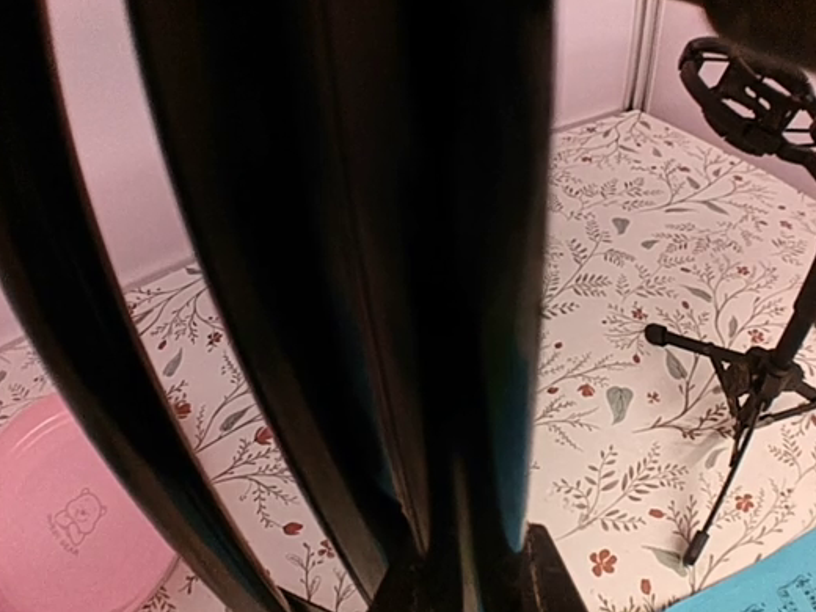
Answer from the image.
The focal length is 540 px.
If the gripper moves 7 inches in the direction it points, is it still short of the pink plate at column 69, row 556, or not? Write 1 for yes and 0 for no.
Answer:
0
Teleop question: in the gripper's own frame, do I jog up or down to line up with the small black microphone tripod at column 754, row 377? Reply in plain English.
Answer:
Shift down.
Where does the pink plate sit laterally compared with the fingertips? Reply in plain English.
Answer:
10.3 inches to the left, approximately.
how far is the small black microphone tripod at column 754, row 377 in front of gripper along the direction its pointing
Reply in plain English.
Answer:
6.9 inches.
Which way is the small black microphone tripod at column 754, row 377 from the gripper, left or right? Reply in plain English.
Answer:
Hmm, right.
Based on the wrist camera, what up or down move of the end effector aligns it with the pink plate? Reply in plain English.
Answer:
7.1 inches down relative to the gripper axis.
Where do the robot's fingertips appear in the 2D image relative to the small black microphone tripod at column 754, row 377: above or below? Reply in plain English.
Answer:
In the 2D image, the robot's fingertips are below the small black microphone tripod at column 754, row 377.
